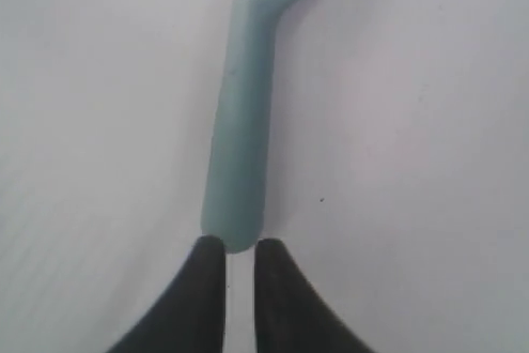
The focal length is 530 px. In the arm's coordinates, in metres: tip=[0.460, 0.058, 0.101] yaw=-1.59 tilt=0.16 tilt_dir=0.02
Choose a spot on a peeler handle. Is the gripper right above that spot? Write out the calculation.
Peeler handle: at (242, 141)
Where the gripper would land: (236, 183)
Gap right in the picture ≈ 0.002 m
Gap up in the picture ≈ 0.015 m
Picture right, in the arm's axes = (cos(yaw), sin(yaw)) = (cos(-1.59), sin(-1.59)) = (-0.019, -1.000)
Picture up, in the arm's axes = (-sin(yaw), cos(yaw)) = (1.000, -0.019)
Move = gap right × picture right + gap up × picture up = 0.002 × (-0.019, -1.000) + 0.015 × (1.000, -0.019) = (0.015, -0.002) m
Target = tip + move = (0.460, 0.058) + (0.015, -0.002) = (0.475, 0.056) m
Distance to move = √(0.015² + (-0.002)²) = 0.015 m
Lined up (within 0.02 m)? 0.015 < 0.02, so yes
